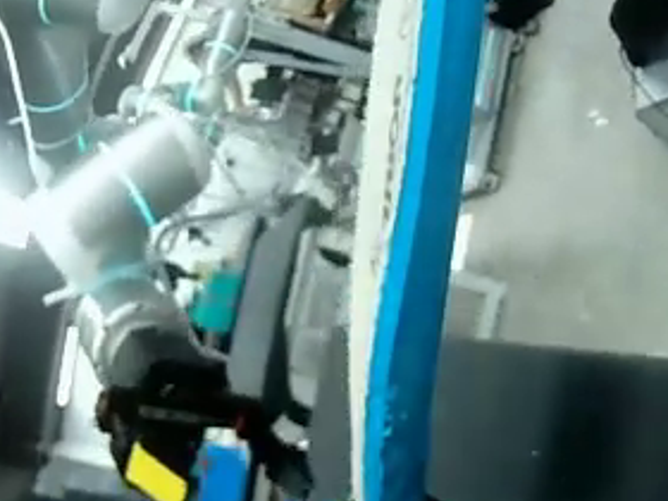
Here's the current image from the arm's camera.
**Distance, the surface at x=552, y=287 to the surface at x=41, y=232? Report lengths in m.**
1.32 meters

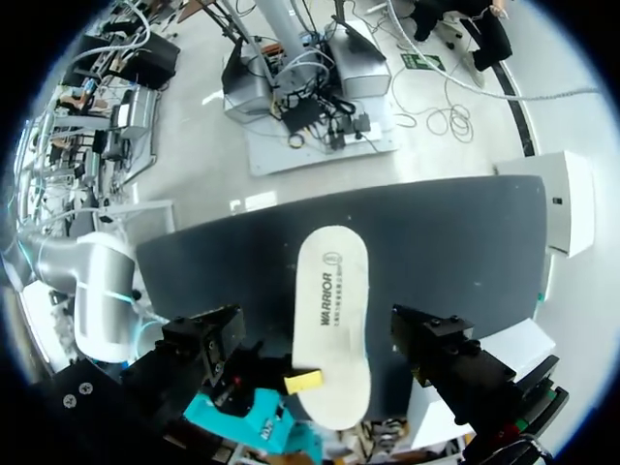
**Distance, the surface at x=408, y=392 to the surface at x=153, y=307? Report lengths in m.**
0.84 meters

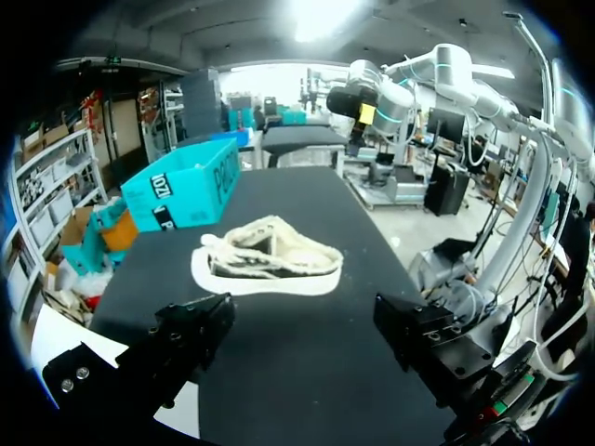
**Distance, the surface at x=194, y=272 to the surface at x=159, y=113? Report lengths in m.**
3.61 meters

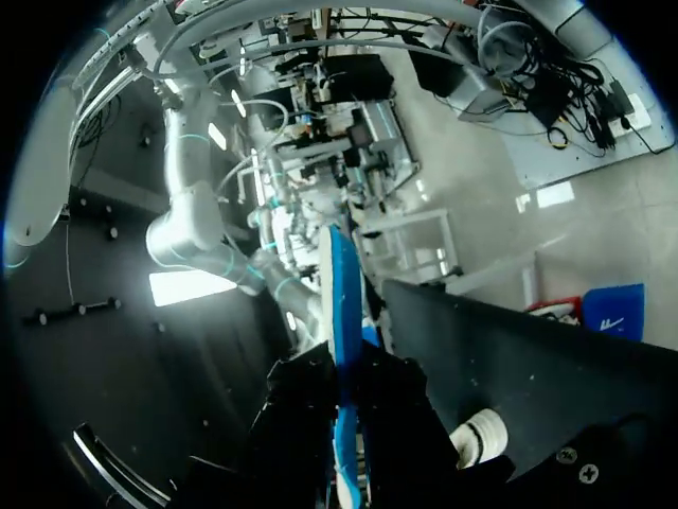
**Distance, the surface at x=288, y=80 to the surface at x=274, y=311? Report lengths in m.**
5.06 meters

